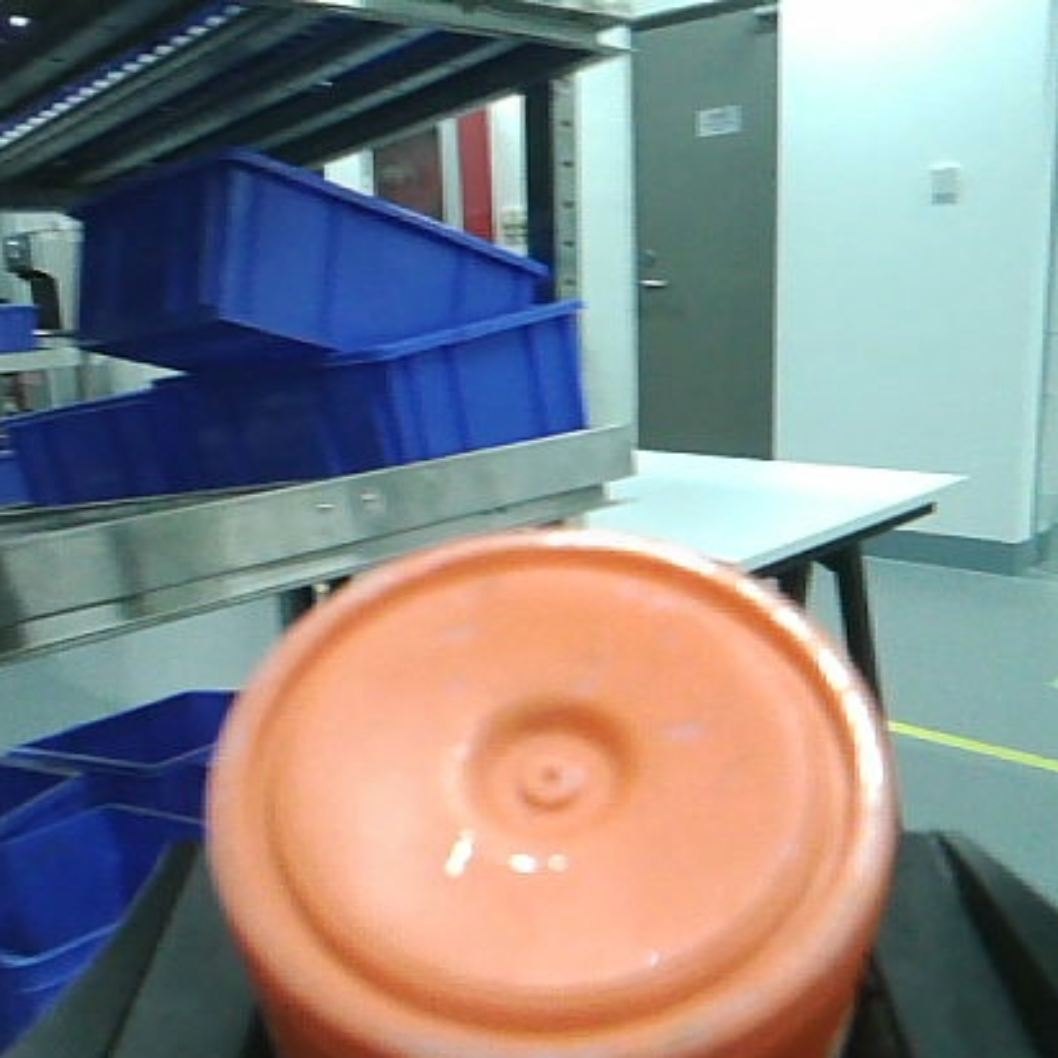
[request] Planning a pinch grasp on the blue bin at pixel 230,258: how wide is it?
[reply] Looks like 16.8 centimetres.
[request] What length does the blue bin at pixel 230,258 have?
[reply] About 39.7 centimetres.
